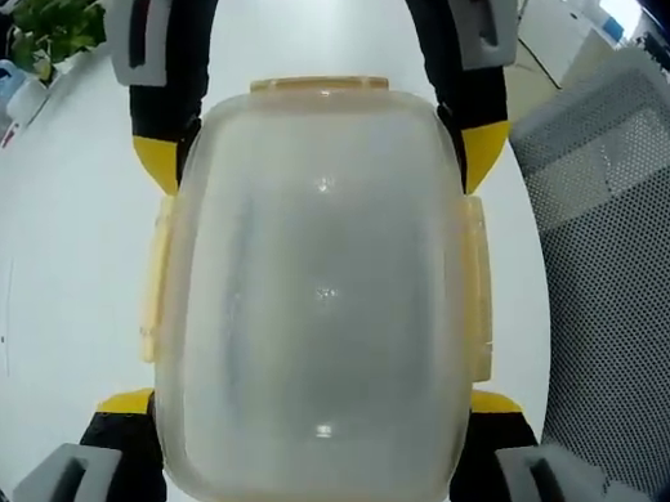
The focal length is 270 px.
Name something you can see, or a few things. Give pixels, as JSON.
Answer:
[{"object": "white table", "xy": [57, 251]}, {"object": "plant", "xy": [57, 7]}, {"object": "clear container", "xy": [321, 309]}, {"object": "grey mesh chair", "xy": [637, 277]}]

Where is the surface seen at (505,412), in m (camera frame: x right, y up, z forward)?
(0.062, -0.056, 0.070)

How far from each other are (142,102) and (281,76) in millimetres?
175

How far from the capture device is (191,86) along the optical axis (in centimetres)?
6.9

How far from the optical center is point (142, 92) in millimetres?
62

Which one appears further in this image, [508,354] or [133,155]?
[133,155]

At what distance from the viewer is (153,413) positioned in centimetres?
6.3

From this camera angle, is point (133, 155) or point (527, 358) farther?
point (133, 155)

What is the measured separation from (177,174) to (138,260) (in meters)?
0.11

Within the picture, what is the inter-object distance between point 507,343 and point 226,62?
0.34 meters

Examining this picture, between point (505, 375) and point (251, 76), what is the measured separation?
0.31m

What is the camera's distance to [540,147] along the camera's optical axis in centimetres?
16.6

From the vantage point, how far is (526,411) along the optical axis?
0.12 m

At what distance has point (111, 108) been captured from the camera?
218 millimetres

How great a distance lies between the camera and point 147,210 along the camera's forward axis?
171 millimetres

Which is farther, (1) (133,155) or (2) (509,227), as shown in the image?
(1) (133,155)

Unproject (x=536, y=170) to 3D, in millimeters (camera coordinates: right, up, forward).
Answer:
(170, 70, 176)

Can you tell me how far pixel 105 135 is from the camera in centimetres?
20.3
